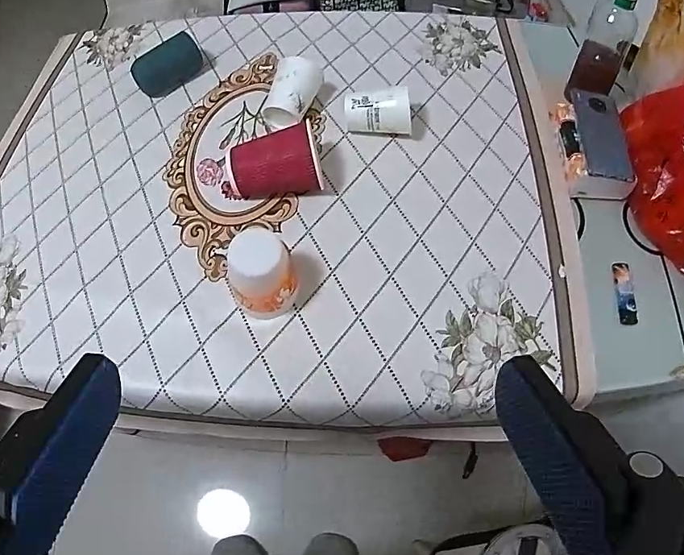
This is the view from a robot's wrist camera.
The distance from the camera to pixel <367, 87> is 72.4 centimetres.
Comparing pixel <388, 539> with pixel <10, 168>, the object at greater depth is pixel <388, 539>.
The vector from pixel <10, 168> to pixel <481, 236> has a length of 72.3 centimetres.
The distance between the lens and pixel <166, 472> is 114.2 centimetres.
Pixel <649, 31> has a depth from the camera of 64.1 centimetres.
Pixel <292, 550> is at a depth of 106.4 centimetres.
